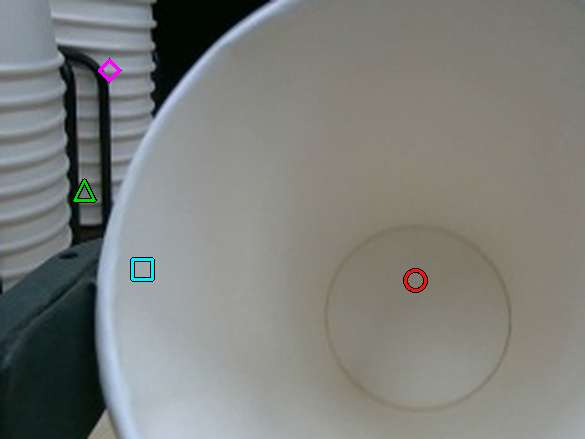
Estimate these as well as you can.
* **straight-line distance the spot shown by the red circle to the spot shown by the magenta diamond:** 25.4cm
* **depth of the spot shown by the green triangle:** 33.5cm
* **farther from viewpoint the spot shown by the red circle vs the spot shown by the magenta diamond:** The spot shown by the magenta diamond
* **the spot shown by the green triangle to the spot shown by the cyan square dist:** 28.3cm
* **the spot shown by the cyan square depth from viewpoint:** 7.6cm
